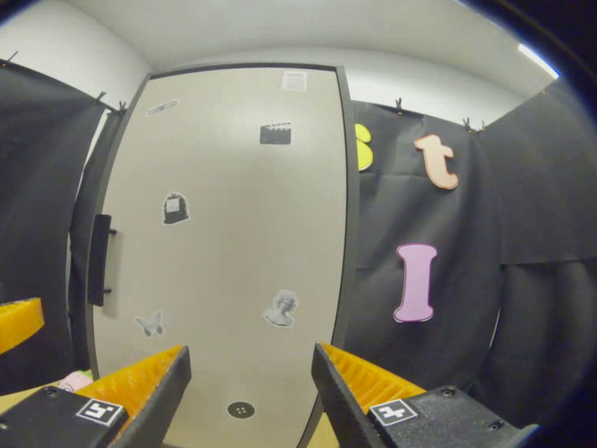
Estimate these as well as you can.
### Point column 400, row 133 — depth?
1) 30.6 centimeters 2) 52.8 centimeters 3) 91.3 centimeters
3

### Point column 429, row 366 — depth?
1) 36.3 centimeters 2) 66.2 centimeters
2

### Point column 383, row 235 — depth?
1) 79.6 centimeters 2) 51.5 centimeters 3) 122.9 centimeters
1

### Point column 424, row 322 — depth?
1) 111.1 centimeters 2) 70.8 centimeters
2

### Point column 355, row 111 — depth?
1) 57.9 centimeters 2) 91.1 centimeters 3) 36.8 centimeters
2

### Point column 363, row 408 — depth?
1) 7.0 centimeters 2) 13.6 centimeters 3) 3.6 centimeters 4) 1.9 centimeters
1

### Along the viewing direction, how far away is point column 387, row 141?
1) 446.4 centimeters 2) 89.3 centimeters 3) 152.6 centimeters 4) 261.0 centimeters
2

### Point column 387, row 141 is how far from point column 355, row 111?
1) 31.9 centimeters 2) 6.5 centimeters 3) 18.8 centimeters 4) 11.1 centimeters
3

